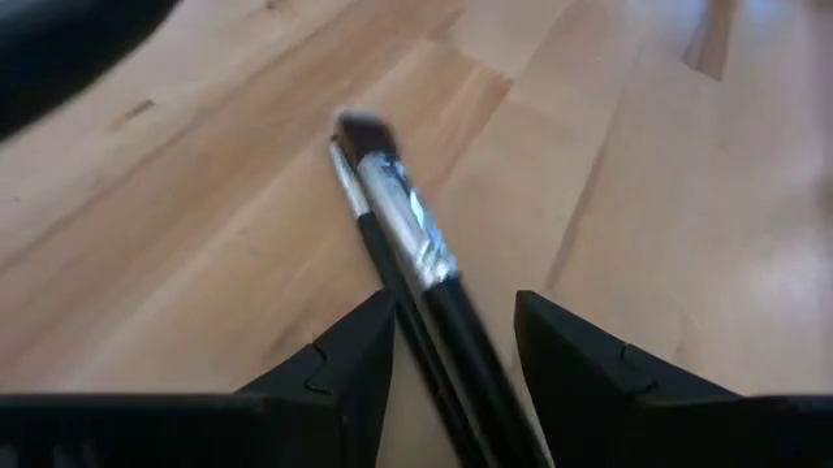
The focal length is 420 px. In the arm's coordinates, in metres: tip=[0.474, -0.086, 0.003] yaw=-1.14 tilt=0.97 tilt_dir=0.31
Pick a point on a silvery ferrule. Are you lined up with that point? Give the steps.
Silvery ferrule: at (414, 241)
Where the gripper would land if lowered straight down: (455, 315)
Offset right in the image ≈ -0.012 m
Offset up in the image ≈ 0.021 m
Image right, in the arm's axes = (cos(yaw), sin(yaw)) = (cos(-1.14), sin(-1.14)) = (0.418, -0.909)
Image up, in the arm's axes = (-sin(yaw), cos(yaw)) = (0.909, 0.418)
Move = offset right · image right + offset up · image up = -0.012 · (0.418, -0.909) + 0.021 · (0.909, 0.418) = (0.014, 0.020) m
Target = tip + move = (0.474, -0.086) + (0.014, 0.020) = (0.488, -0.066) m
Distance to move = √(0.014² + 0.020²) = 0.024 m
Lined up (within 0.02 m)? 0.024 ≥ 0.02, so no
